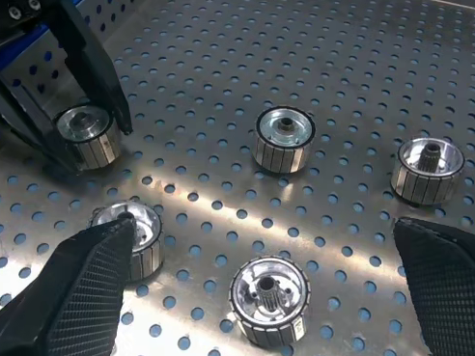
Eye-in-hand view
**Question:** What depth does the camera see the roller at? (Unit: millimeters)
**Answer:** About 180 mm.

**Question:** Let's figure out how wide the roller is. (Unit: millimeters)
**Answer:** Around 37 mm, I'd say.

